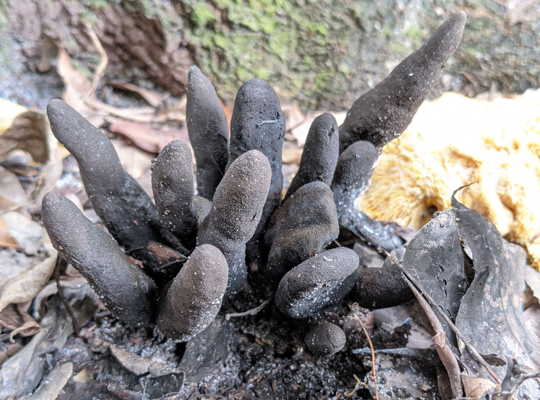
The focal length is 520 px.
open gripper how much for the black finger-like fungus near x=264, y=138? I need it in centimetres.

1.4 centimeters

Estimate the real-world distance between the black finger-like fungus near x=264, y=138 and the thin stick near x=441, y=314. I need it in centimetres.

6.2 centimeters

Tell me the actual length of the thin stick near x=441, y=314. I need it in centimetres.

4.3 centimeters

